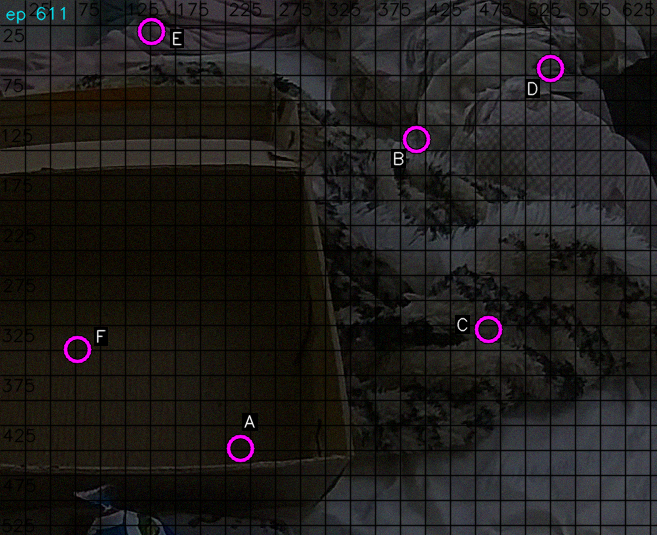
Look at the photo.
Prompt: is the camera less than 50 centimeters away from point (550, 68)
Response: no

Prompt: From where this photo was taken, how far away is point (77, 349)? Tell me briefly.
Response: Point (77, 349) sits 37.9 centimeters from the camera.

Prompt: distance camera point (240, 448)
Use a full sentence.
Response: The distance from the camera to point (240, 448) comes out to 35.7 centimeters.

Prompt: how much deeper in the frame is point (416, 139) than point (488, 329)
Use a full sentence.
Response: Along the optical axis, point (416, 139) is offset behind point (488, 329) by 34.6 centimeters.

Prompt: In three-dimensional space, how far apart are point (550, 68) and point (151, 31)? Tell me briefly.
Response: The Euclidean distance from point (550, 68) to point (151, 31) measures 97.9 centimeters.

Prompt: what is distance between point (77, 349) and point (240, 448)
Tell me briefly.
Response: The estimated distance from point (240, 448) to point (77, 349) is 12.7 centimeters.

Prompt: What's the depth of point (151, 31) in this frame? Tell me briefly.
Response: The depth of point (151, 31) is 139.5 centimeters.

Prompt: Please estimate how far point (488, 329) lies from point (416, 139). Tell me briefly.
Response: Point (488, 329) and point (416, 139) are 39.7 centimeters apart.

